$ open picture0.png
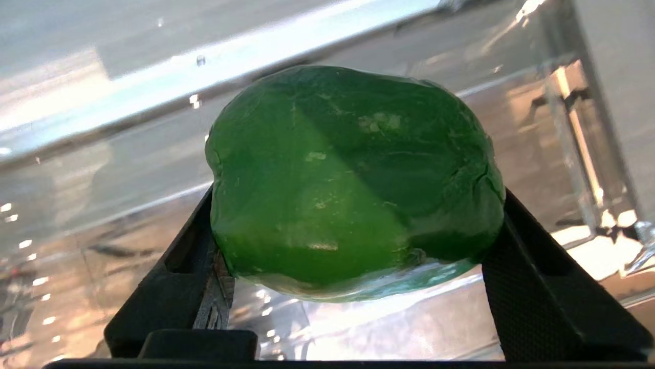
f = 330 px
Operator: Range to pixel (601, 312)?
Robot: 2.7 inches
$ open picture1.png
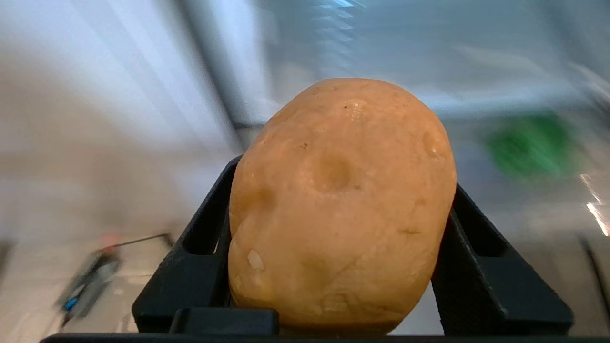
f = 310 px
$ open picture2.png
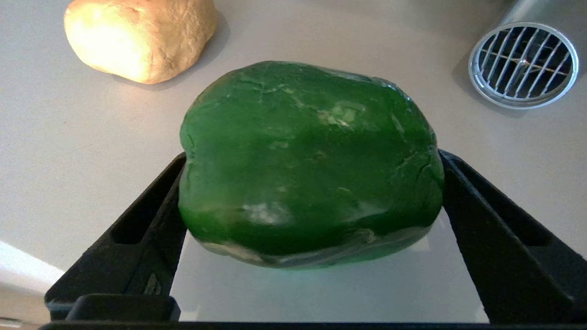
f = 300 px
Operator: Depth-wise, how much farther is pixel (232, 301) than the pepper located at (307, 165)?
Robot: 2.5 inches
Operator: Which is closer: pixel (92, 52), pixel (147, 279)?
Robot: pixel (147, 279)
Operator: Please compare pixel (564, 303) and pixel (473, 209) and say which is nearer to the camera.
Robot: pixel (564, 303)
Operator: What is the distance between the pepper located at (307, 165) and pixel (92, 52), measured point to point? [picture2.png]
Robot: 6.2 inches
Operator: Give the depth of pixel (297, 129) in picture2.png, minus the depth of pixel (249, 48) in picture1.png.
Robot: -11.5 inches
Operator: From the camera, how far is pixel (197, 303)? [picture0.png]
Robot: 2.8 inches
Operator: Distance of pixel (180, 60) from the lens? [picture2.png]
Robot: 7.1 inches
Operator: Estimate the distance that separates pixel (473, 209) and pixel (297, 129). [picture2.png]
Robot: 2.4 inches
